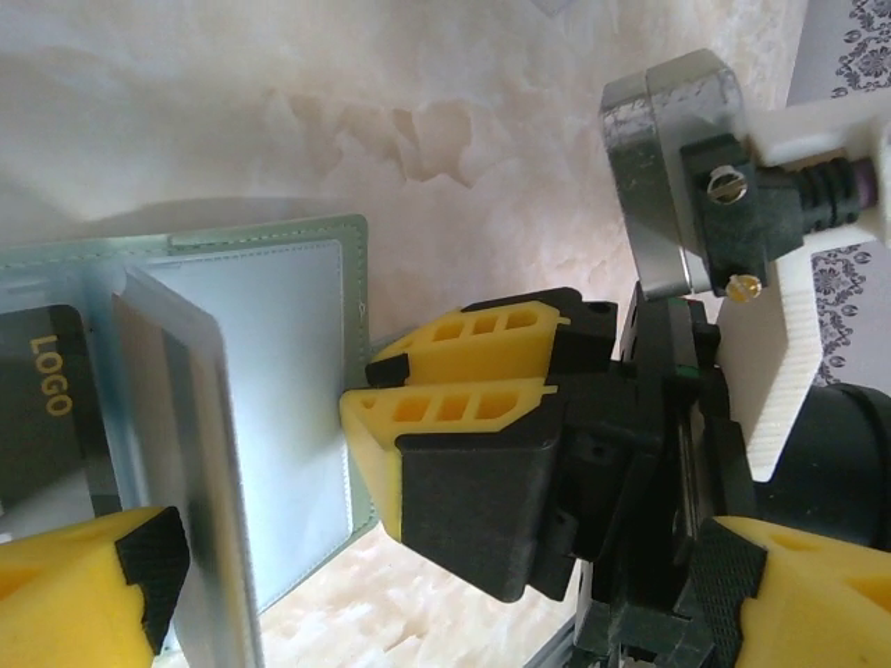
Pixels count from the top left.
quick one: wrist camera frame, up or down for the fingers to point at the card holder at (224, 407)
Up
How far apart are the fingertips and the black card? Roughly is fine.
Approximately 79mm
Is the card holder to your left, gripper-wise? (Y/N)
Y
how far away is the card holder from the camera in this shot
Roughly is fine.
Approximately 78mm
